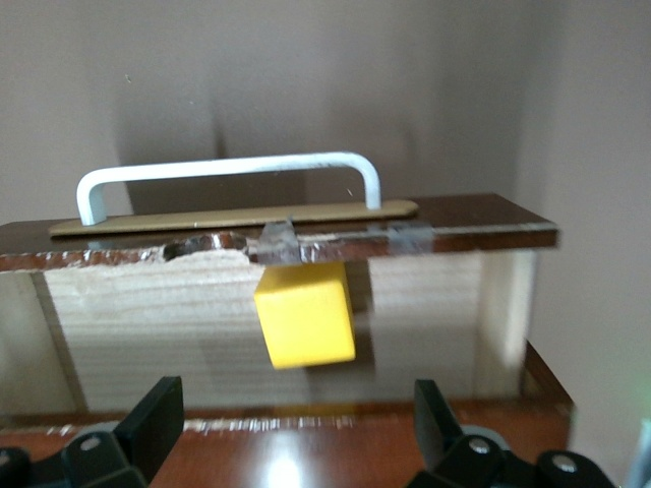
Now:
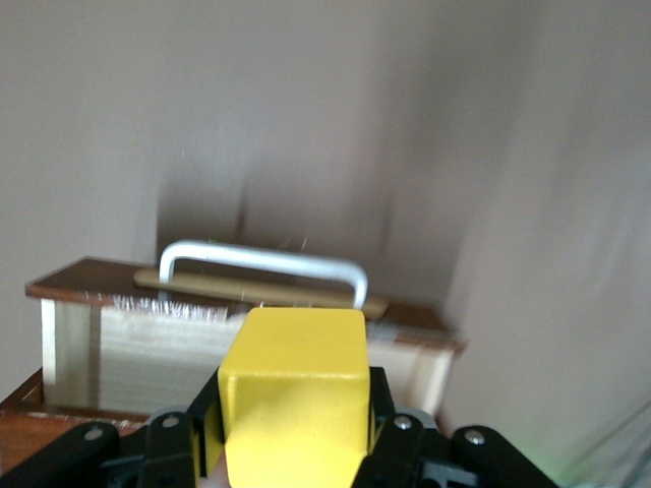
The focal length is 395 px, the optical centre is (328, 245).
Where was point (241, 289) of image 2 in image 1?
[194, 219]
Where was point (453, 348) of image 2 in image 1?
[533, 247]
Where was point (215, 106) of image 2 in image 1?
[147, 0]
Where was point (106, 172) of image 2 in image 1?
[47, 124]
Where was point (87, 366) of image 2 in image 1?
[56, 359]
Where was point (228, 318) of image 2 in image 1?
[170, 259]
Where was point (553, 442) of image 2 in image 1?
out of view
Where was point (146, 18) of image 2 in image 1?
out of view
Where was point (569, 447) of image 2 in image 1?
out of view
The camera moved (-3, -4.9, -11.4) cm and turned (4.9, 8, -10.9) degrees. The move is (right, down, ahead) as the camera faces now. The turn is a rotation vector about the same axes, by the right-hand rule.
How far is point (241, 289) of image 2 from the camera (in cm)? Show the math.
In image 1: (194, 219)
Lens distortion: small
Without the rotation = (194, 219) rotated by (-4.9, -8, 10.9) degrees = (135, 220)
Disparity in x = 135 - 241 = -106 px
Pixels from centre = 135 - 328 = -193 px
Depth = (focal length * move right - pixels from centre * move ahead) / disparity = (395 * (-3) - (-193) * (-11.4)) / (-106) = (-1185 - 2200.2) / (-106) = -3385.2 / (-106) = 31.9 cm
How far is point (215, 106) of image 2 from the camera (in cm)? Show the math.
In image 1: (147, 0)
Lens distortion: small
Without the rotation = (147, 0) rotated by (-4.9, -8, 10.9) degrees = (137, -5)
Disparity in y = -5 - 106 = -111 px
Pixels from centre = -5 - 245 = -250 px
Depth = (focal length * move down - pixels from centre * move ahead) / disparity = (395 * (-4.9) - (-250) * (-11.4)) / (-111) = (-1935.5 - 2850) / (-111) = -4785.5 / (-111) = 43.1 cm
